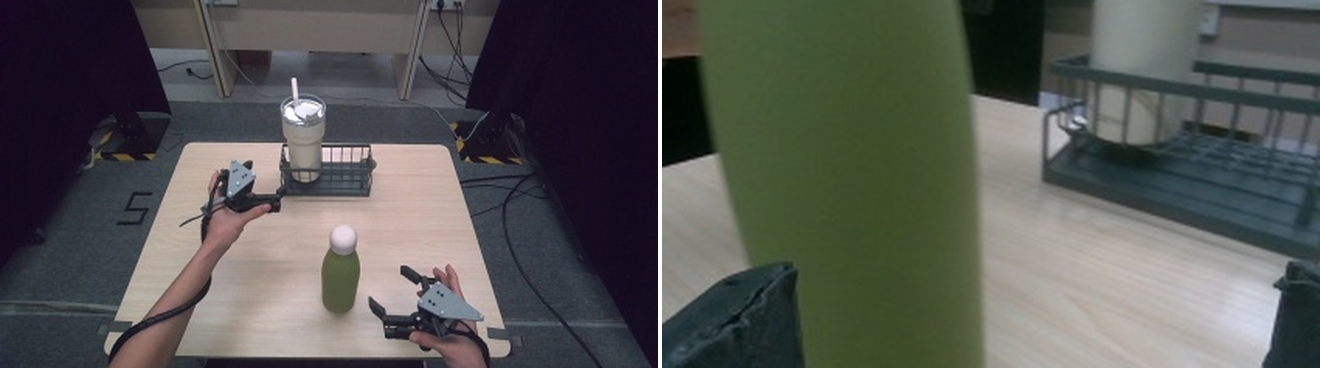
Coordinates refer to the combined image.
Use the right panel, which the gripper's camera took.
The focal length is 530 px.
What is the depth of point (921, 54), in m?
0.124
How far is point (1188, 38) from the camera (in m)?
0.381
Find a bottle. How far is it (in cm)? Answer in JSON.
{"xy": [859, 236], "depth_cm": 13.2}
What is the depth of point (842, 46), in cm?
11.5
